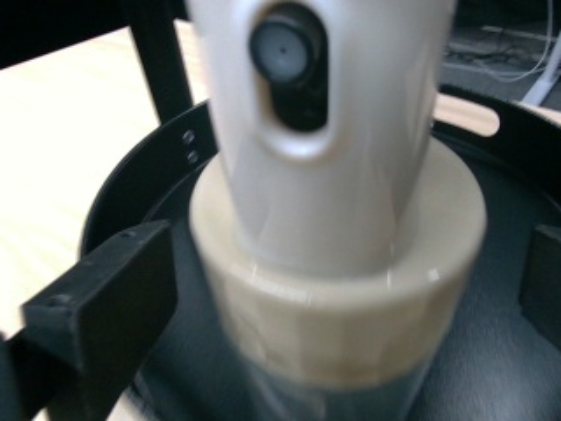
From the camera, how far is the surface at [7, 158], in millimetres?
289 millimetres.

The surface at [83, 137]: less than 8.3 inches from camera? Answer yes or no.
No.

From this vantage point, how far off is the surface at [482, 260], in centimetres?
18.9 centimetres.

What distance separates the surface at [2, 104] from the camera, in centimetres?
35.3 centimetres.

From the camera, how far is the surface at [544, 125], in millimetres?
207 millimetres.

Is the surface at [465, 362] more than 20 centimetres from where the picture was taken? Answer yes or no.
No.

